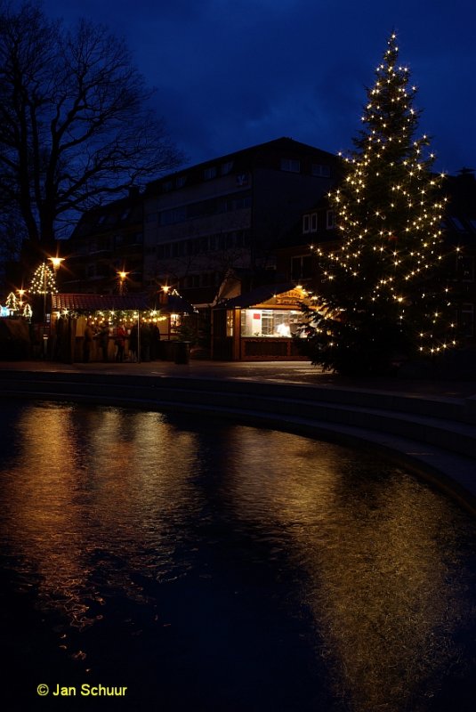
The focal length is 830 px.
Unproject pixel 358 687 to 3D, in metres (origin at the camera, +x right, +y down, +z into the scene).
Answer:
(0.49, 1.34, 3.37)

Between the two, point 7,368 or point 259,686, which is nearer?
point 259,686

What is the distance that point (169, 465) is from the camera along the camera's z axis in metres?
9.66

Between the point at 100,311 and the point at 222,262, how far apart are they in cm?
2830

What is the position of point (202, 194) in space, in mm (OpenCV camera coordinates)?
(-2905, -13180, 67938)

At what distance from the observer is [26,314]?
48.8m

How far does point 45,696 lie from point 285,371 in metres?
22.8

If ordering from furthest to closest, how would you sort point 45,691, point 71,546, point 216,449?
point 216,449
point 71,546
point 45,691

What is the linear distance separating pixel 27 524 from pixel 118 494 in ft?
4.80

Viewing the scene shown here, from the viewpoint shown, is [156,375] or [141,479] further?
[156,375]

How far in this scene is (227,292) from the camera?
145ft

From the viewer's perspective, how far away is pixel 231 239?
6266cm

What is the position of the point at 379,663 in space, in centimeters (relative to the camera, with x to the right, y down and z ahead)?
(62, 134, 362)

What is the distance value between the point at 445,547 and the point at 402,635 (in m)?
2.01

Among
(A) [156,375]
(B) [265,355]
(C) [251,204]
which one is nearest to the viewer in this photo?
(A) [156,375]

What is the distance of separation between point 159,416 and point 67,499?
28.5ft

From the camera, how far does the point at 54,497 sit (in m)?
7.62

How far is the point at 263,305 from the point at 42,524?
29.4 metres

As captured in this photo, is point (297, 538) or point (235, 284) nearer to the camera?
point (297, 538)

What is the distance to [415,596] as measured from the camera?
183 inches

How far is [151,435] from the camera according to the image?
12.8 meters

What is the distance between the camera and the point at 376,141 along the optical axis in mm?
23859

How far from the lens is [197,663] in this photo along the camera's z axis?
11.8 ft
